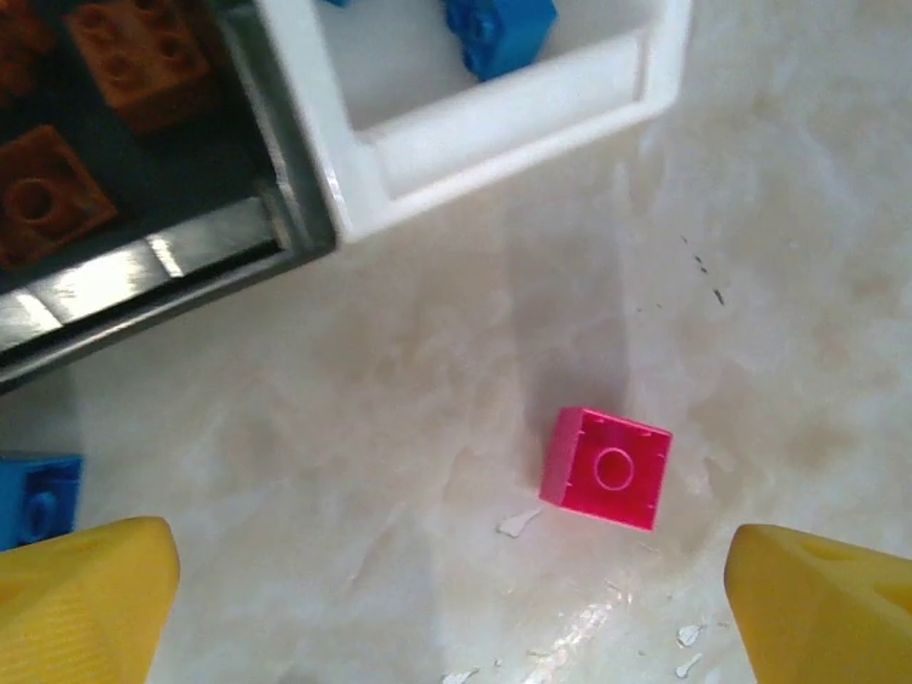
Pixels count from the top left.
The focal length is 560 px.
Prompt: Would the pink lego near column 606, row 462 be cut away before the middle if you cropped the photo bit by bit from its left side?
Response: No.

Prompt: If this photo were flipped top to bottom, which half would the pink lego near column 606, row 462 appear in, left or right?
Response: Right.

